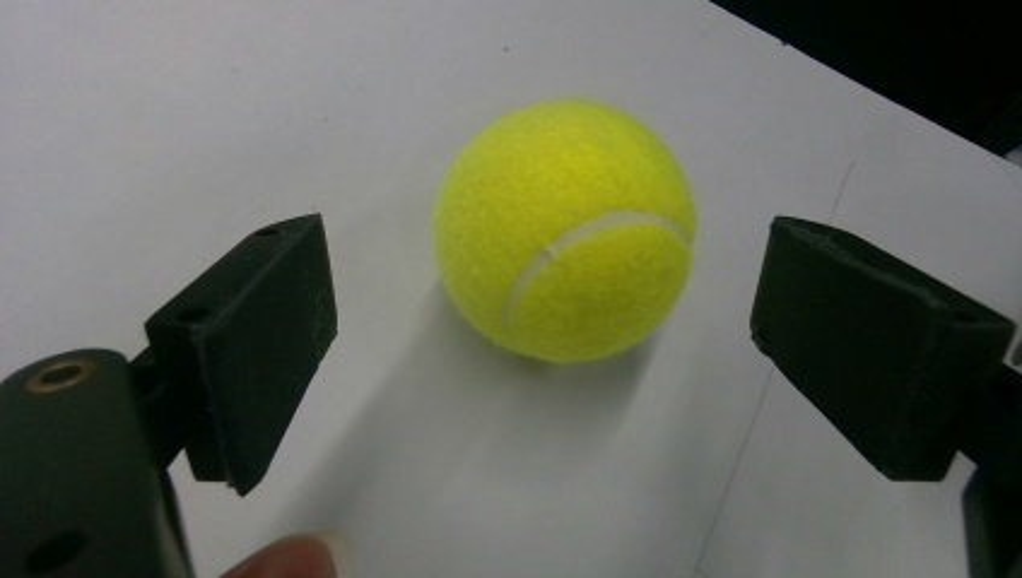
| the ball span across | 0.06 metres |
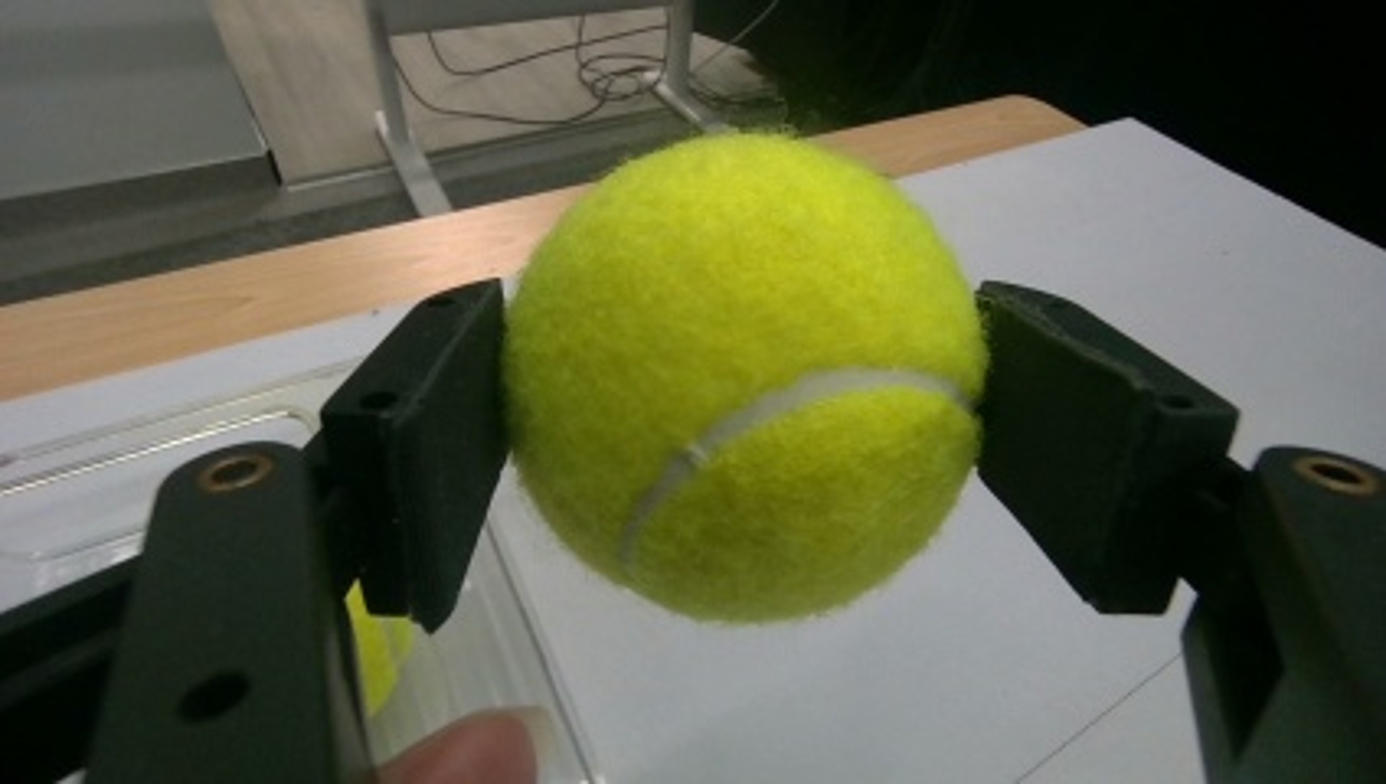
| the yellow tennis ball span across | 0.06 metres |
